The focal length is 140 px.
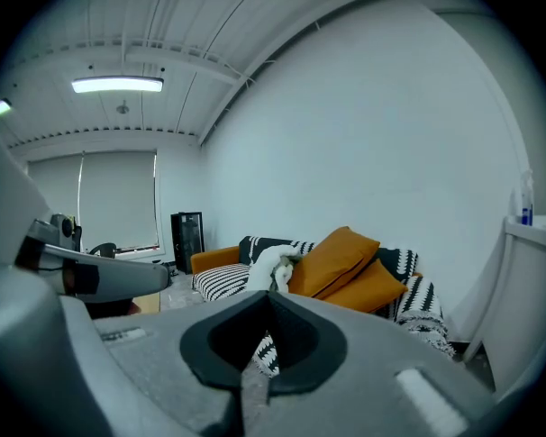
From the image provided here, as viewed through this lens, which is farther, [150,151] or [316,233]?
[150,151]

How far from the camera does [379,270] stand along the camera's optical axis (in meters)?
0.444

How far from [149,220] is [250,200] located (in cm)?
240.1

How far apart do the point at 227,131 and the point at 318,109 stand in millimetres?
1613

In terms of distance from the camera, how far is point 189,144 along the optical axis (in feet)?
8.637

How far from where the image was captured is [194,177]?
272.7 centimetres

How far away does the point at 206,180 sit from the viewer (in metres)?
2.667

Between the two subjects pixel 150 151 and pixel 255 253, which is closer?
pixel 255 253

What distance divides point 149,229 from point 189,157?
5.887 feet

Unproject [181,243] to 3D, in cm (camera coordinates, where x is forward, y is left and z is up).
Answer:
(193.7, 148.4, -40.2)

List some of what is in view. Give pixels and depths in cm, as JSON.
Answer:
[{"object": "sofa", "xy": [222, 277], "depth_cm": 103.9}]

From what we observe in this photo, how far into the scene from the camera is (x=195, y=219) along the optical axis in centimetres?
209.9

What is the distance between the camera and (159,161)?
7.309 ft

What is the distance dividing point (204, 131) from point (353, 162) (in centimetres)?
286.2

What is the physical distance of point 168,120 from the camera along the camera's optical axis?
190.9 centimetres

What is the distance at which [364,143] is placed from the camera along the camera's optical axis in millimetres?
665

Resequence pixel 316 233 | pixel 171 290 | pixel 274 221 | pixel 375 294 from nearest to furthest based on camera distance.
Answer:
pixel 375 294 < pixel 316 233 < pixel 274 221 < pixel 171 290

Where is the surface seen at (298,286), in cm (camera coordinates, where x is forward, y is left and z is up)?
(56.0, -11.5, -30.3)
